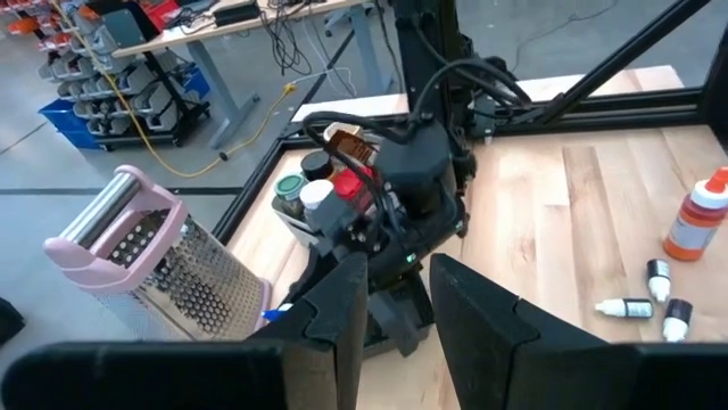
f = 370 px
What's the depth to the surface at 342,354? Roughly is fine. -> About 7 centimeters from the camera.
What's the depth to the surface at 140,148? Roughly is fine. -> About 300 centimeters from the camera.
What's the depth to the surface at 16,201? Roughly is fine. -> About 288 centimeters from the camera.
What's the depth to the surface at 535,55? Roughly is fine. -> About 254 centimeters from the camera.
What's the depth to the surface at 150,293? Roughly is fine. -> About 36 centimeters from the camera.
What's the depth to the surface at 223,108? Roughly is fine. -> About 289 centimeters from the camera.
